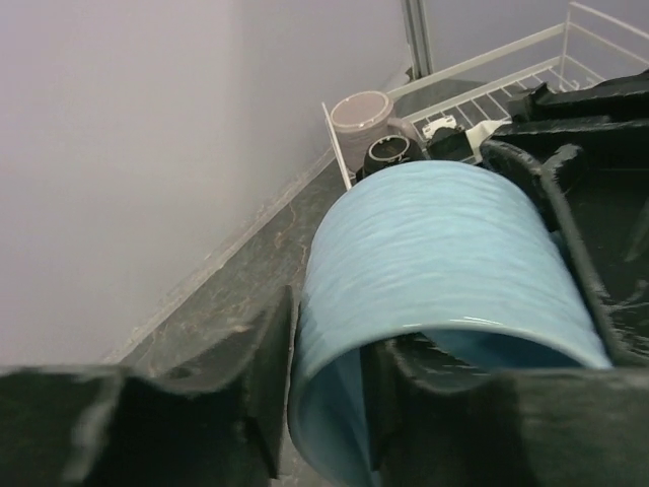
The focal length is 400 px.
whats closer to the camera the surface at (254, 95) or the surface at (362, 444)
I'd say the surface at (362, 444).
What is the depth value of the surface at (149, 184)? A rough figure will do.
539 millimetres.
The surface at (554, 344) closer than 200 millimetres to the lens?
Yes
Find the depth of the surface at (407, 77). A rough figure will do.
Depth: 870 millimetres.
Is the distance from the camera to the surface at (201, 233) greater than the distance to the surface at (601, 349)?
Yes
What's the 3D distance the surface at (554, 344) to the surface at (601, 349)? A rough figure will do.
It comes to 17 millimetres.
